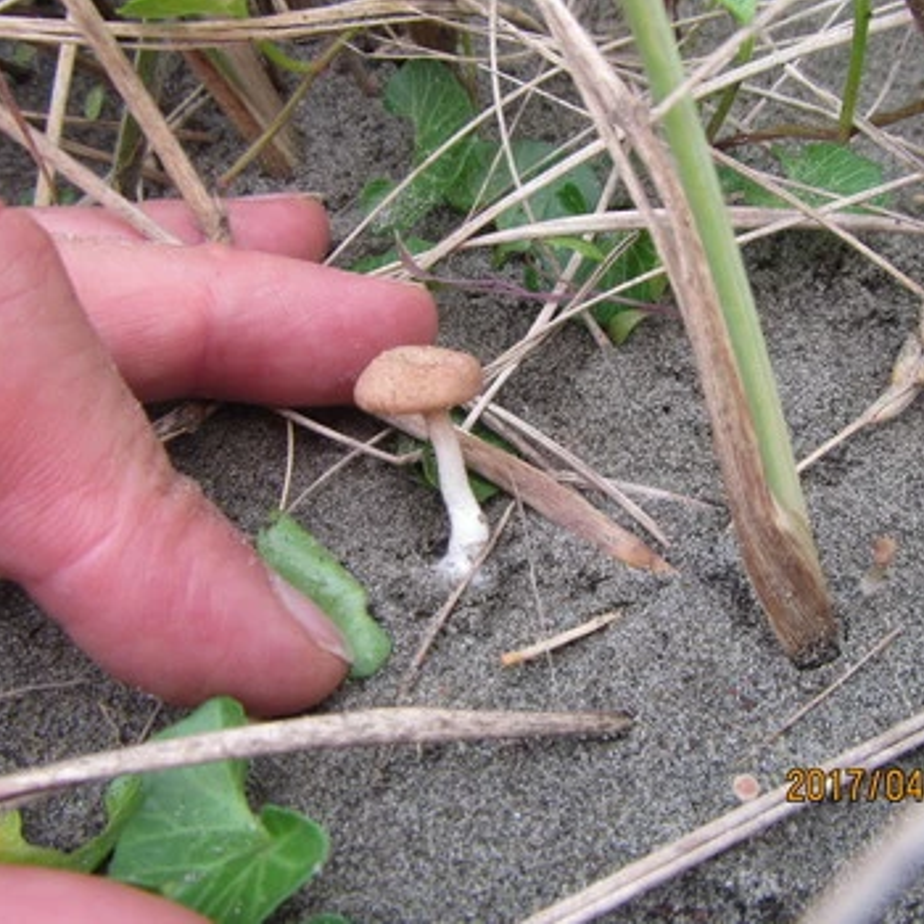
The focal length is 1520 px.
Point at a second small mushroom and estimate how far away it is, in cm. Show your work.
Location: (434, 402)
Endpoints: (407, 347), (471, 568)
Apparent size = √((471 − 407)² + (568 − 347)²) = 230 px
Physical size ≈ 2.7 cm
Distance from the camera = focal length × physical size ÷ apparent size = 1520 × 2.7 ÷ 230 = 17.8 cm
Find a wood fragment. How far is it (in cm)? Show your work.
Location: (547, 497)
Endpoints: (389, 415), (674, 571)
Apparent size = √((674 − 389)² + (571 − 415)²) = 325 px
Physical size ≈ 4.0 cm
Distance from the camera = focal length × physical size ÷ apparent size = 1520 × 4.0 ÷ 325 = 18.7 cm
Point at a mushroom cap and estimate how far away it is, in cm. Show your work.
Location: (418, 381)
Endpoints: (355, 389), (481, 370)
Apparent size = √((481 − 355)² + (389 − 370)²) = 127 px
Physical size ≈ 1.5 cm
Distance from the camera = focal length × physical size ÷ apparent size = 1520 × 1.5 ÷ 127 = 18.0 cm
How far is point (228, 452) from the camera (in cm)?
20.1
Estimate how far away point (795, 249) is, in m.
0.211
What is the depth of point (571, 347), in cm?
20.9
